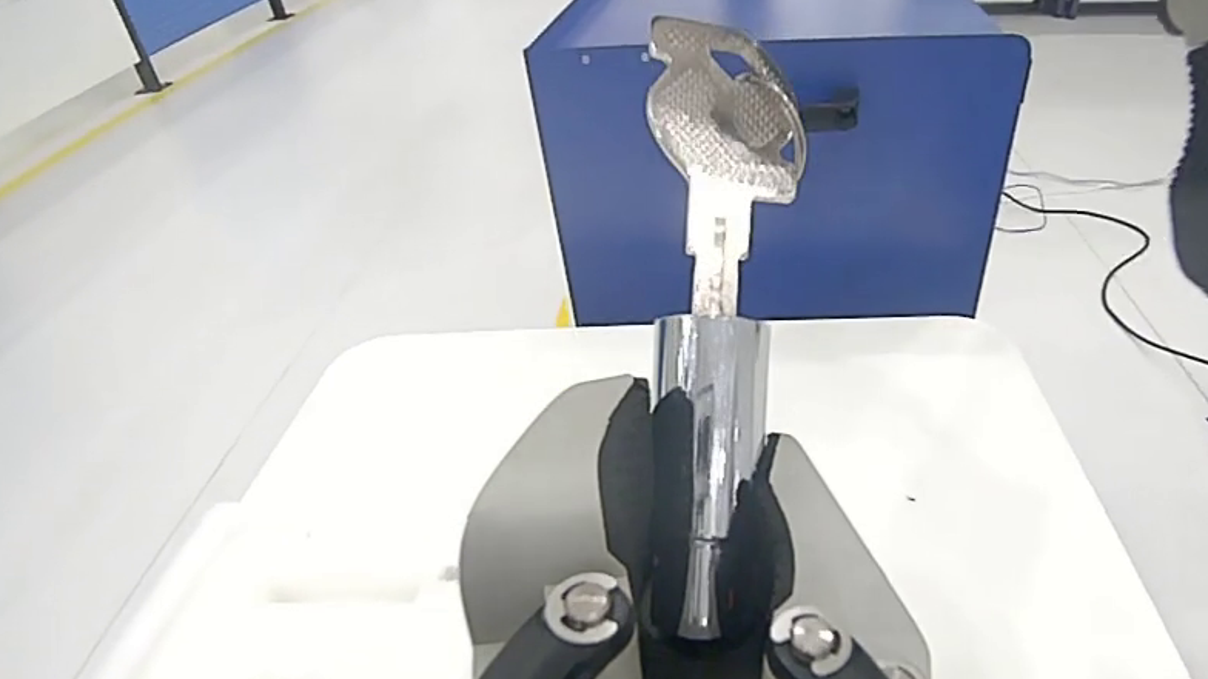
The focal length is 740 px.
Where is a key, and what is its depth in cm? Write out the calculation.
Location: (734, 134)
Edges: (679, 170), (805, 142)
Apparent span = sqrt((805 - 679)**2 + (170 - 142)**2) = 129 px
Actual span ~ 2.3 cm
Depth = focal length * actual span / apparent span = 740 * 2.3 / 129 = 13.2 cm
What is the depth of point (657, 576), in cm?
11.0
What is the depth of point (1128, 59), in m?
3.141
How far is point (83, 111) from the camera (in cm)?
337.6
